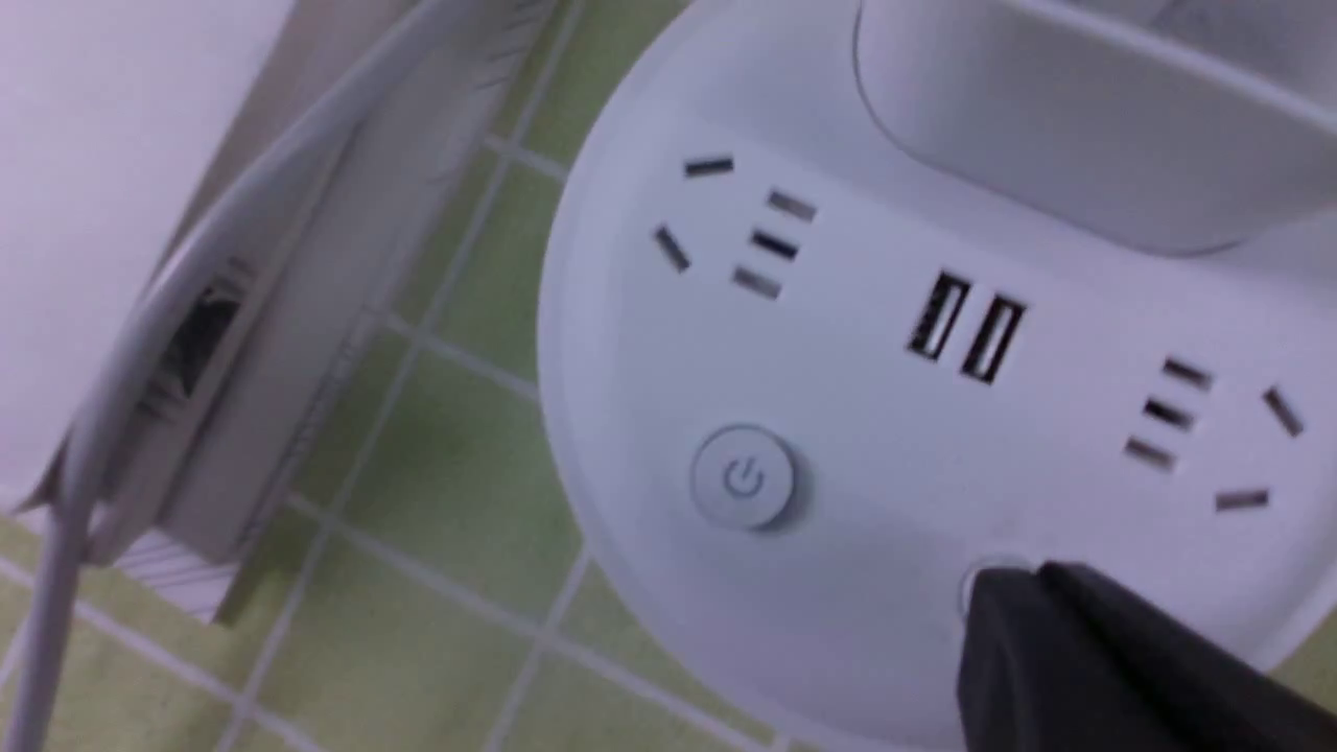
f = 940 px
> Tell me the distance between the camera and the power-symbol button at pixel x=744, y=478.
Roughly 6 inches.
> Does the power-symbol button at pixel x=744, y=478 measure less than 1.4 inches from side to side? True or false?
true
